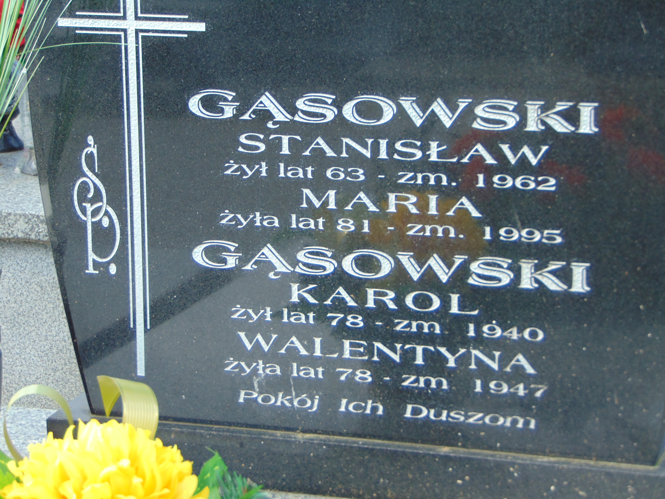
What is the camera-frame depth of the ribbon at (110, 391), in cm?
210.0
